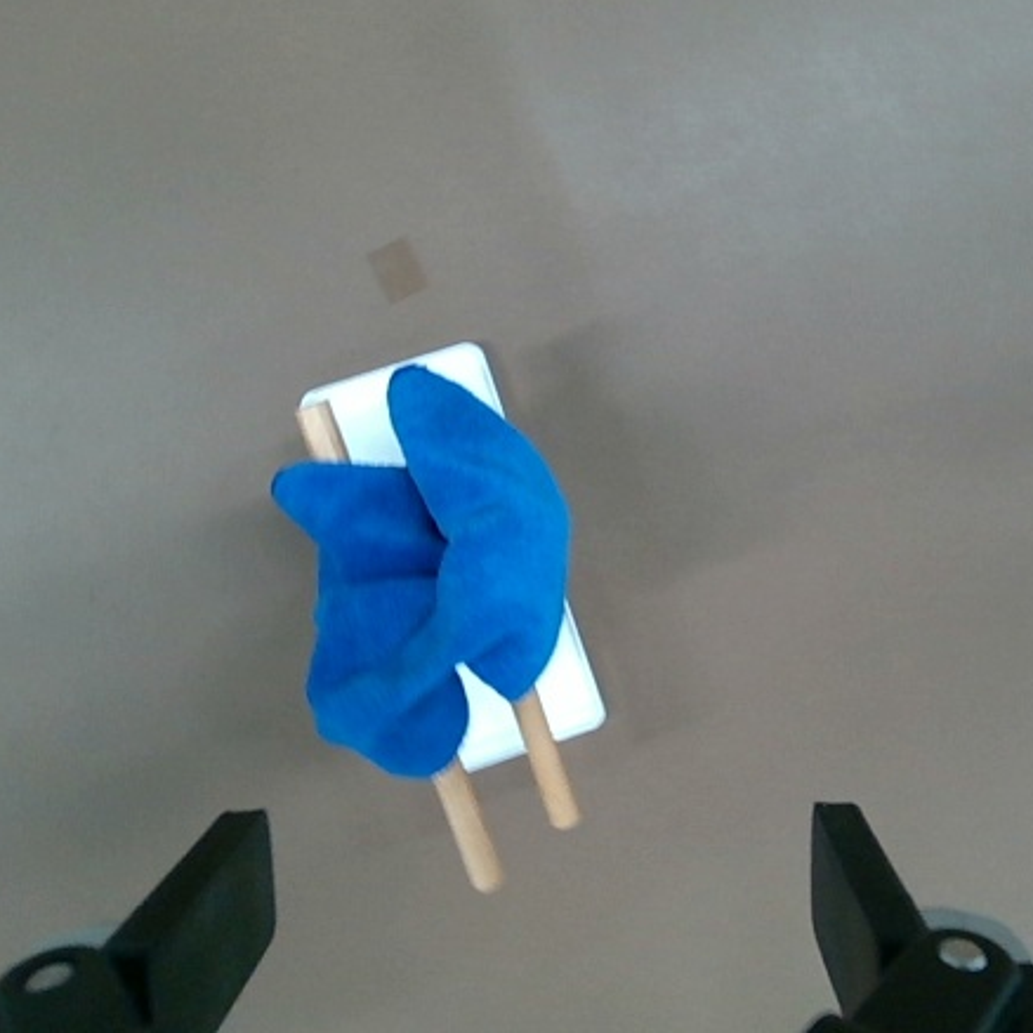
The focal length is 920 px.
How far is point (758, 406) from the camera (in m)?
0.533
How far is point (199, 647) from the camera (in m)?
0.523
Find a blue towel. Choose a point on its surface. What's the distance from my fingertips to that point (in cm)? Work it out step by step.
Where the fingertips would meet: at (546, 822), depth ≈ 16.4 cm
Blue towel: at (425, 614), depth ≈ 37.5 cm
Forward = object depth - fingertip depth = 37.5 - 16.4 = 21.1 cm
Right of the fingertips ≈ -6.3 cm
Down from the fingertips ≈ -0.6 cm
Straight-line distance = √(forward² + right² + down²) = √(21.1² + (-6.3)² + (-0.6)²) = 22.0 cm
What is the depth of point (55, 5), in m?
0.458
